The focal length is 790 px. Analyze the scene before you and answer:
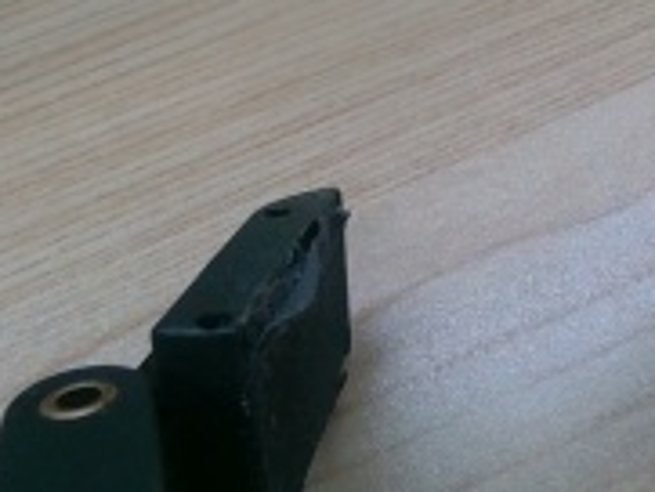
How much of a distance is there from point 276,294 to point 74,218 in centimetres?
6.2

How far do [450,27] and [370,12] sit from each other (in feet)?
0.049

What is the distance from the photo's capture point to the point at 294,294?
7.8cm

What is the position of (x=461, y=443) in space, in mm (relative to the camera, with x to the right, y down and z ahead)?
(17, 25, 98)

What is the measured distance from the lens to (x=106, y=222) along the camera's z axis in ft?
0.412

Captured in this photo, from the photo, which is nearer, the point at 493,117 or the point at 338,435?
the point at 338,435

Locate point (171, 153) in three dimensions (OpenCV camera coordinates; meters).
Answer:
(-0.024, -0.015, 0.131)

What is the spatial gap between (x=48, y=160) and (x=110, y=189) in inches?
0.50

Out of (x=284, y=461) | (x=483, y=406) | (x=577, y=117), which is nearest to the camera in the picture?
(x=284, y=461)

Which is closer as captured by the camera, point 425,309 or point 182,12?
point 425,309

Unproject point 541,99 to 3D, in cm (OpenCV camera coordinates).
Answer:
(3.5, -2.4, 12.5)

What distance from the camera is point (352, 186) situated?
0.400 feet

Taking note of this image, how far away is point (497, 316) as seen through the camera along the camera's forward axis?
4.17 inches

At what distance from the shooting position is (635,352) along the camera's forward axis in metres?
0.098

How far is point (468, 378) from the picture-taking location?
0.102 m

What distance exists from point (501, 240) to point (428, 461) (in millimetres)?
33

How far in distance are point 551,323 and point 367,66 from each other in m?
0.057

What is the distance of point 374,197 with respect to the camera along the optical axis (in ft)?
0.395

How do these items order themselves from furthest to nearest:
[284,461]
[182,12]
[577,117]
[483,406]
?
[182,12]
[577,117]
[483,406]
[284,461]

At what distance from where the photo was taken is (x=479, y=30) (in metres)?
0.135

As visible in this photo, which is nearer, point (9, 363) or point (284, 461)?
point (284, 461)

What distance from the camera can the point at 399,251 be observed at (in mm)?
115

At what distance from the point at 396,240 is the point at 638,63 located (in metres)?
0.052
